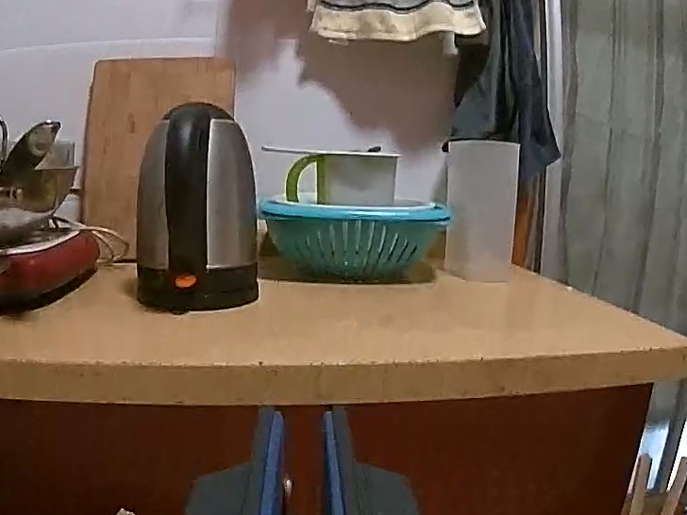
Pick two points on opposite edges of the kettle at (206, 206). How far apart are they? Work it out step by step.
Actual span ~ 14.0 cm
Edge pixels: (136, 208), (255, 205)
Apparent span = sqrt((255 - 136)**2 + (208 - 205)**2) = 119 px
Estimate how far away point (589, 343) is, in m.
0.546
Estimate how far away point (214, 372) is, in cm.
48.0
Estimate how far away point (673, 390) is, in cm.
144.7
